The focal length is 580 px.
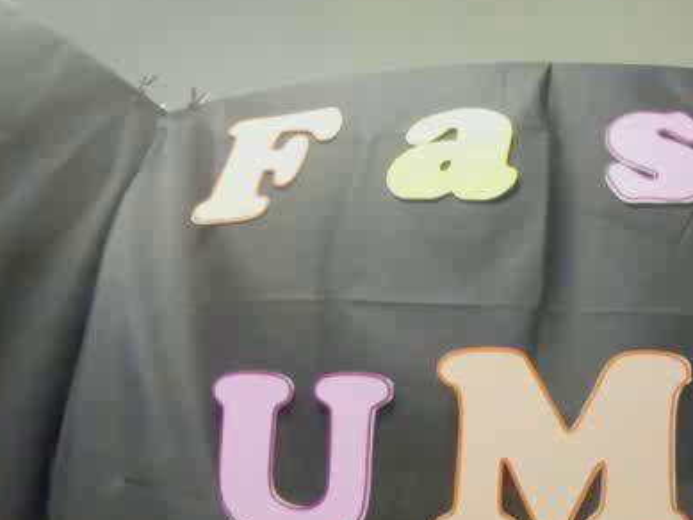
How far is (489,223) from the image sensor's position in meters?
0.899

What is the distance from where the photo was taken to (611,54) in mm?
1868

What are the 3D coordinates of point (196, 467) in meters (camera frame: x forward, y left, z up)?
(0.863, 0.253, -0.360)

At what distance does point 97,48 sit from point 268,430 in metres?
1.711

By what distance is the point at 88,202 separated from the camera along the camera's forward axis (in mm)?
1200

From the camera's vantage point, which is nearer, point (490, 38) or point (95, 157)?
point (95, 157)

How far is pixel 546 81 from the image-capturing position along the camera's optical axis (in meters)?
1.048

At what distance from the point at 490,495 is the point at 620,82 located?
2.911 feet

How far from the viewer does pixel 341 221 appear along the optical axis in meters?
1.006

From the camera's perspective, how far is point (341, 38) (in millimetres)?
1944

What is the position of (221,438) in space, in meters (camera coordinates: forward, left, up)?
(0.874, 0.207, -0.309)

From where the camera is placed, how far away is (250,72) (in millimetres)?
2020

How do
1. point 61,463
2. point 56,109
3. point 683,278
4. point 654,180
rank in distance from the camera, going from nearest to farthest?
point 683,278, point 654,180, point 61,463, point 56,109

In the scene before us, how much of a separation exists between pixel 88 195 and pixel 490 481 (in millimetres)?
1055

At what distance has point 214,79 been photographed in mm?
1891

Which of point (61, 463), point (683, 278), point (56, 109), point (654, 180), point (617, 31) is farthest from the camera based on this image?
point (617, 31)

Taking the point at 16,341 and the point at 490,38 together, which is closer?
the point at 16,341

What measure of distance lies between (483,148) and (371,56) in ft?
3.970

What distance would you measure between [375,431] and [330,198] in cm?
48.1

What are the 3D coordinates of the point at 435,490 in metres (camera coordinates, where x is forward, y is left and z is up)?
(0.717, -0.113, -0.352)

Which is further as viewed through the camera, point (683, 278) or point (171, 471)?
point (171, 471)

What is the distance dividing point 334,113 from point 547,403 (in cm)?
79.1

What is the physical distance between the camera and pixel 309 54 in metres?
2.004
